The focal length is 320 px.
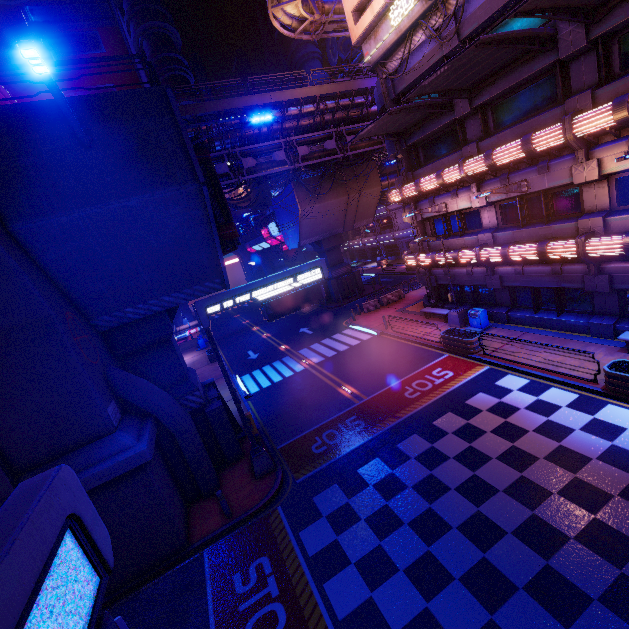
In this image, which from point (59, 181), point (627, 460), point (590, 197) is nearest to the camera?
point (59, 181)

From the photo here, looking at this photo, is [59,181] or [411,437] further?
[411,437]

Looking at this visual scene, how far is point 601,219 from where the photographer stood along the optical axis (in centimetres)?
1287

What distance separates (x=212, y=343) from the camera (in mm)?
11702

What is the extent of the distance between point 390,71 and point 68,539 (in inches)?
932

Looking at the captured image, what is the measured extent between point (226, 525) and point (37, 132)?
12.7 metres

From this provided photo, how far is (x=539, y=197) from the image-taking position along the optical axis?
1538 cm

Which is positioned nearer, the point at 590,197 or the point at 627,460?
the point at 627,460

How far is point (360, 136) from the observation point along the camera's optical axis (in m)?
18.2

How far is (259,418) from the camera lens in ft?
57.3

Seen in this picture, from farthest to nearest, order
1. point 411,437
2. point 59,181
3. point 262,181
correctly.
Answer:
point 262,181 > point 411,437 > point 59,181

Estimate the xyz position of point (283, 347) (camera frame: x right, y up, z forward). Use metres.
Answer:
(-2.70, -2.88, 27.90)

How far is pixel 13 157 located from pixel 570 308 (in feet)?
72.6

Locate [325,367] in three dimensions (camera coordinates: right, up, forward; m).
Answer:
(0.73, -3.51, 21.25)

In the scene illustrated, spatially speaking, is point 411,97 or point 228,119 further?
point 411,97

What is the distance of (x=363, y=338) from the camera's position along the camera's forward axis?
79.4 feet

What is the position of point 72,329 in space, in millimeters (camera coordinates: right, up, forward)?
(-7196, -446, 9531)

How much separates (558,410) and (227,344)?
2994 cm

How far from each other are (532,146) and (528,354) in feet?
29.0

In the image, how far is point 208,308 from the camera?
11.5 m

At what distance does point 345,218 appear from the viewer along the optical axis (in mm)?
35569

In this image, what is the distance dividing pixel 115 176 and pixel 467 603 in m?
13.5

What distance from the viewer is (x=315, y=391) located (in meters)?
18.5
